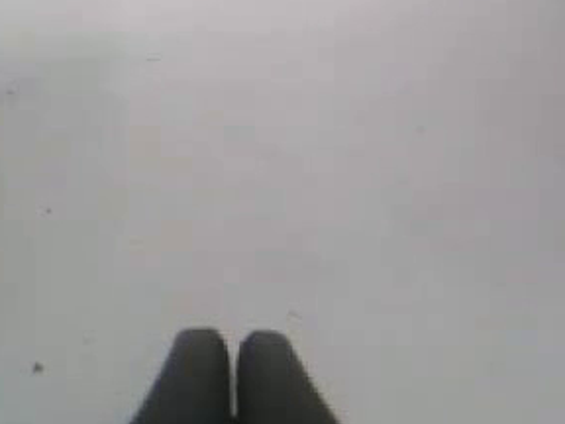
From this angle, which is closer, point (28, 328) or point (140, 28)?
point (28, 328)

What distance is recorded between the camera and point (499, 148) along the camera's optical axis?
17.72 inches

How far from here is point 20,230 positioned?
0.40 metres

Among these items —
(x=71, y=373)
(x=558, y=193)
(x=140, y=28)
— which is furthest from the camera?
(x=140, y=28)

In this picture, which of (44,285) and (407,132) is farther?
(407,132)

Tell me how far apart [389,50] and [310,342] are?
0.21m

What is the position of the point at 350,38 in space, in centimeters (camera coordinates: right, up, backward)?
(3.7, 9.5, -52.8)

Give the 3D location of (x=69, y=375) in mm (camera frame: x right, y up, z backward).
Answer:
(-75, -57, -341)

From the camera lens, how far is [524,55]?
51.3 cm

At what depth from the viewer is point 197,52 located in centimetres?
51.3

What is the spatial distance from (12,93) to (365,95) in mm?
178

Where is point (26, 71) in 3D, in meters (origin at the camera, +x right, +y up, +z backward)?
(-0.134, 0.074, -0.497)

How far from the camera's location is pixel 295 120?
46.6 cm

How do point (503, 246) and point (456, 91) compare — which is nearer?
point (503, 246)

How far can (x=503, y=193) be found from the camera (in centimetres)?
42.5

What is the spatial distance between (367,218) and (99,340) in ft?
0.41

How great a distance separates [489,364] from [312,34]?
24.0cm

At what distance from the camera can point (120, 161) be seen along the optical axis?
437 millimetres

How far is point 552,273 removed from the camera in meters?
0.39

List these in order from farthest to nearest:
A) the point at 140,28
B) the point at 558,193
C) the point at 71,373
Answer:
the point at 140,28 > the point at 558,193 > the point at 71,373

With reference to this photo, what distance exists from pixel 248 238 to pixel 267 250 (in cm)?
1.1

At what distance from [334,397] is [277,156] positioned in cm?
13.9

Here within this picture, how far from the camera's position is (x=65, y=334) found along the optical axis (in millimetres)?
355
